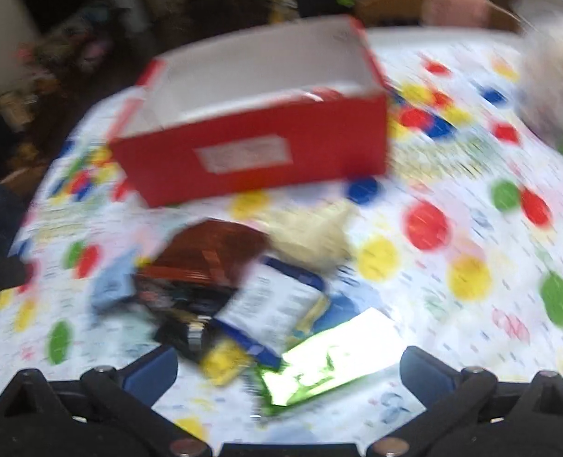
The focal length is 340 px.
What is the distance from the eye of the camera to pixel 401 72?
18.56 inches

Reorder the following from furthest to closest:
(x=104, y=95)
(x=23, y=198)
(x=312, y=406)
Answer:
1. (x=104, y=95)
2. (x=23, y=198)
3. (x=312, y=406)

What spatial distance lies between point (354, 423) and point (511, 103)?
1.493 ft

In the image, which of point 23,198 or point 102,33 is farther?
point 102,33

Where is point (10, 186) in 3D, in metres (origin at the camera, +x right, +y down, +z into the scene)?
(-0.590, -0.111, 0.578)

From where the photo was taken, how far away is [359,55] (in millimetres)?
394

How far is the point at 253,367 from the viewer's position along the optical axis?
0.253 m

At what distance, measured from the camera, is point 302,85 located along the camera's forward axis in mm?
479

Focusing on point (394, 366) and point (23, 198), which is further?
point (23, 198)

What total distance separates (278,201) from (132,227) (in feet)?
0.584

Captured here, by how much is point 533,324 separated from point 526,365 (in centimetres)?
3.6

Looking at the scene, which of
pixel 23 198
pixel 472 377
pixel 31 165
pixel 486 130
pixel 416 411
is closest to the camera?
pixel 472 377

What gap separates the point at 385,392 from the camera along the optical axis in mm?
220

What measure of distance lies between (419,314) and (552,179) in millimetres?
237

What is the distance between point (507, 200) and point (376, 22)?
2.249 feet

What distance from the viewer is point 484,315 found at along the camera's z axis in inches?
9.20

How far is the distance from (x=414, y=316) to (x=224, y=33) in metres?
3.200

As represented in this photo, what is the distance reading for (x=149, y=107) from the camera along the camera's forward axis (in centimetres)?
40.4

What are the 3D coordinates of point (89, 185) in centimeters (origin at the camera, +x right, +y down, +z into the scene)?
(-29.2, -7.2, 46.8)

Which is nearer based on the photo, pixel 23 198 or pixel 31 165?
pixel 23 198

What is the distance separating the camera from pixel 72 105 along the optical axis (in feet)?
8.523

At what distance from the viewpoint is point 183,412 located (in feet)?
0.792

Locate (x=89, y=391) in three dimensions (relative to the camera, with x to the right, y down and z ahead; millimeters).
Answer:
(-50, 40, 71)
